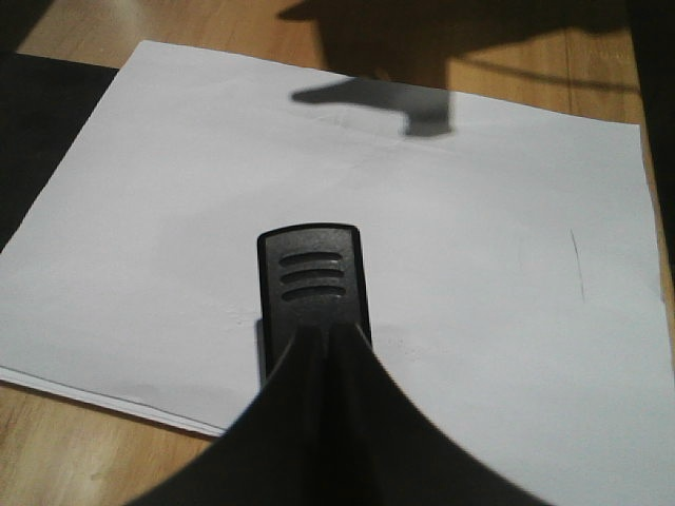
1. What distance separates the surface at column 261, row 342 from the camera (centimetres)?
22.1 centimetres
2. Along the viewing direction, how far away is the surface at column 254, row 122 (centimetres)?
28.9 centimetres
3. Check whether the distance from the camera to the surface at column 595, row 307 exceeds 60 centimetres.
no
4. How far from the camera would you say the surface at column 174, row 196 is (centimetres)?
26.3 centimetres
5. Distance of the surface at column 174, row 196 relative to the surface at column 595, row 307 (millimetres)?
201 millimetres
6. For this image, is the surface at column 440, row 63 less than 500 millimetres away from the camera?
yes
